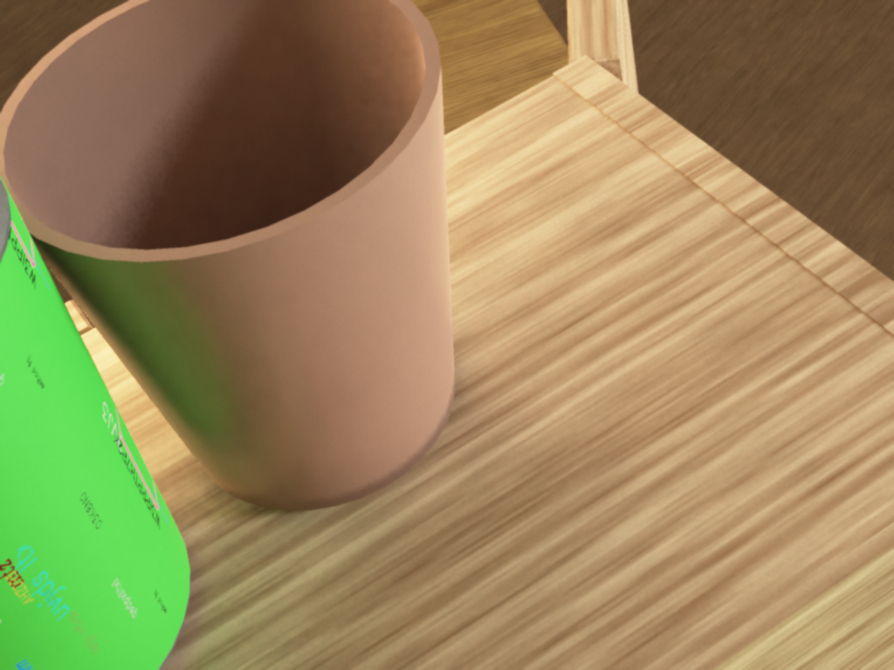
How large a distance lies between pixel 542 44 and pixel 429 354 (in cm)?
146.5

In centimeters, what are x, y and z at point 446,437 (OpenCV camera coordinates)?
(0.0, 2.3, 35.4)

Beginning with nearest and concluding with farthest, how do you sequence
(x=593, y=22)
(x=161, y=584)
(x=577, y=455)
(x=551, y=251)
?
(x=161, y=584), (x=577, y=455), (x=551, y=251), (x=593, y=22)

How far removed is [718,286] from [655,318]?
1.7cm

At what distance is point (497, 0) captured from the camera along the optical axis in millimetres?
1829

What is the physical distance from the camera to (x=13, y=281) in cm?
26.1

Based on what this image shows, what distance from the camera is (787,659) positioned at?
31.7 cm

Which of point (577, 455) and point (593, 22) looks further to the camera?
point (593, 22)

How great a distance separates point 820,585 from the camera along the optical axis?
1.019ft

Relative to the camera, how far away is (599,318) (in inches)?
14.57

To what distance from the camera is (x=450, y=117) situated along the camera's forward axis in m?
1.697

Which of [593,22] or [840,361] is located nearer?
[840,361]

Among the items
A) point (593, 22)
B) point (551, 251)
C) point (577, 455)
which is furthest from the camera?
point (593, 22)

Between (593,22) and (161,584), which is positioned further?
(593,22)

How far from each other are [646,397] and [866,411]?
47mm

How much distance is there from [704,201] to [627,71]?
0.391 feet

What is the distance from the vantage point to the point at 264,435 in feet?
1.055

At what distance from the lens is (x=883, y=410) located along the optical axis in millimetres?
337

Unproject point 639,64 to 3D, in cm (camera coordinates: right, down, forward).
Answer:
(29.4, -41.3, 244.6)

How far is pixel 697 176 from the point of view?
0.397m

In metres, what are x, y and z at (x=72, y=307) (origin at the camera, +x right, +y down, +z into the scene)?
(-0.095, -0.007, 0.406)

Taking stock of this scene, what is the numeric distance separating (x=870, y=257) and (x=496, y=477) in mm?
1824

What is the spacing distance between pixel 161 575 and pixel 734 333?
13.7 centimetres
